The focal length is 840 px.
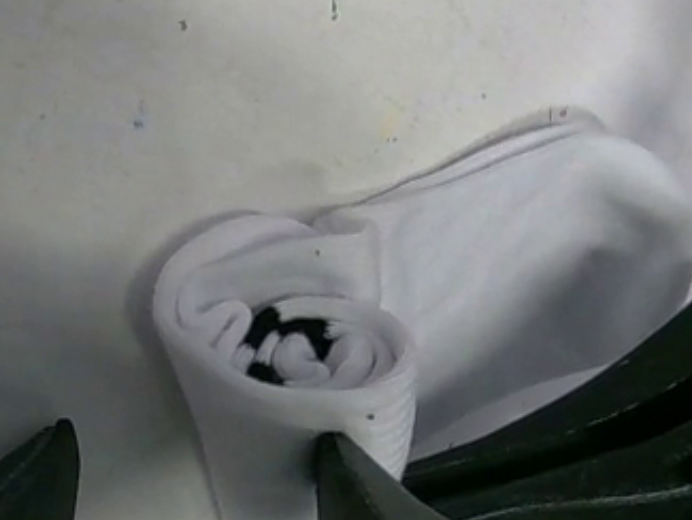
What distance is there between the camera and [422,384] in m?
0.224

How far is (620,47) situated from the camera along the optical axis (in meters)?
0.251

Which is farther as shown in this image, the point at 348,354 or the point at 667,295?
the point at 667,295

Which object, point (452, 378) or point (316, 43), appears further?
point (452, 378)

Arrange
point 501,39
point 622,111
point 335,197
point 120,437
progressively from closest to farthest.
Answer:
point 120,437
point 335,197
point 501,39
point 622,111

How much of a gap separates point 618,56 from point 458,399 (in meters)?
0.106

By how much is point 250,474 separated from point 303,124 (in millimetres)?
68

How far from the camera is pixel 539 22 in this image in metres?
0.217

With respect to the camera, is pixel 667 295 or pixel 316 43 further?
pixel 667 295

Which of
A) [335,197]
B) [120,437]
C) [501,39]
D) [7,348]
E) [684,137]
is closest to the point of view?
[7,348]

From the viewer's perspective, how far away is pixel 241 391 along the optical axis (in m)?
0.142

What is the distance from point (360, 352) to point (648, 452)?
2.69 inches

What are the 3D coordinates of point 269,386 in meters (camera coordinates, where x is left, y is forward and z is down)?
(0.013, 0.144, 0.022)

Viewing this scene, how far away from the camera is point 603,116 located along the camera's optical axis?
0.258 meters

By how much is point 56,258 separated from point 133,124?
25 mm

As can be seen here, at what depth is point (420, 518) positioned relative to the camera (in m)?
0.101

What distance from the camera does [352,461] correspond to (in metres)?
0.127

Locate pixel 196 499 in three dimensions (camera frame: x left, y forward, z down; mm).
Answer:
(33, 178, 53)

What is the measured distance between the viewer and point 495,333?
238 mm

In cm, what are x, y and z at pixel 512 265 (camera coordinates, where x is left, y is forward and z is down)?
(-4.4, 23.5, 0.2)

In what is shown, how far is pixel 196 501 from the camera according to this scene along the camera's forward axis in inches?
7.02

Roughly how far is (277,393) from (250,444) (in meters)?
0.013

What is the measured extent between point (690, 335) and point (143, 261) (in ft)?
0.423
